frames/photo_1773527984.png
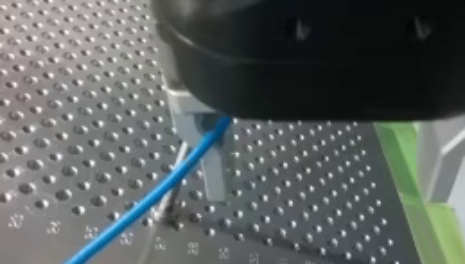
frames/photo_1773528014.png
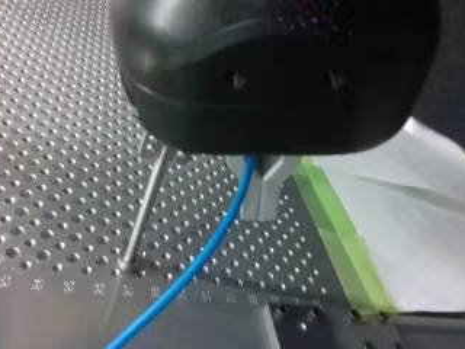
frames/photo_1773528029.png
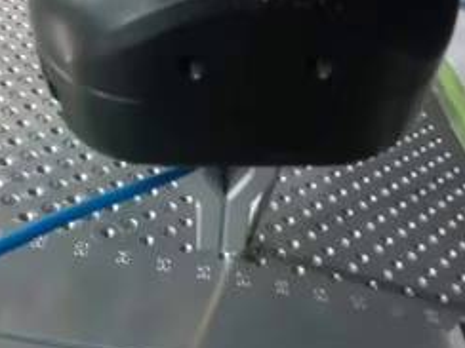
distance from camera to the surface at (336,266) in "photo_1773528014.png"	41.7 cm
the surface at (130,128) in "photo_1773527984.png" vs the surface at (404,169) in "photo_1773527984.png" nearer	the surface at (130,128) in "photo_1773527984.png"
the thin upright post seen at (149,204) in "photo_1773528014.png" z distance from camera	29.7 cm
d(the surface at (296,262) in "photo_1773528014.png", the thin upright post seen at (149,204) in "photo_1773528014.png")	16.5 cm
